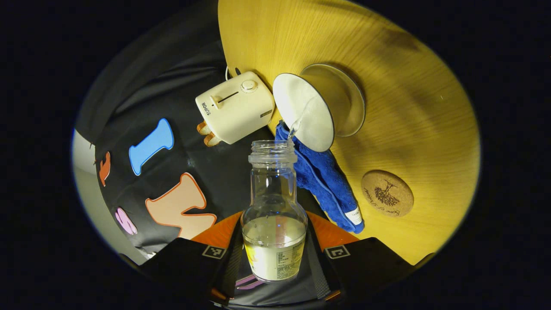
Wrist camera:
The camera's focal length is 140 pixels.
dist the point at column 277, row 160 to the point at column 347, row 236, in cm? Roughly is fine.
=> 8 cm.
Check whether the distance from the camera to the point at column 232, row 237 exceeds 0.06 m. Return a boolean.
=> True
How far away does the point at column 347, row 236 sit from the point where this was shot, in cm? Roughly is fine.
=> 8 cm.
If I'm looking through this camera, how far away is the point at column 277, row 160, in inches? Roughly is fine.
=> 4 in.
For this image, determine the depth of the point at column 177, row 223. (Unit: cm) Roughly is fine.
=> 40 cm.
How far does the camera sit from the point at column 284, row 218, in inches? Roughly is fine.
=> 4 in.
